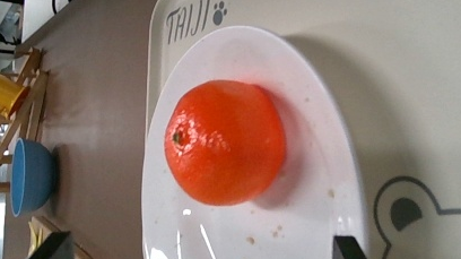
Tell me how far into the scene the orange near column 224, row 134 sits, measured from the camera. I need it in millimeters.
235 millimeters

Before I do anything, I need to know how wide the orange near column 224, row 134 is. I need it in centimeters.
7.1 centimeters

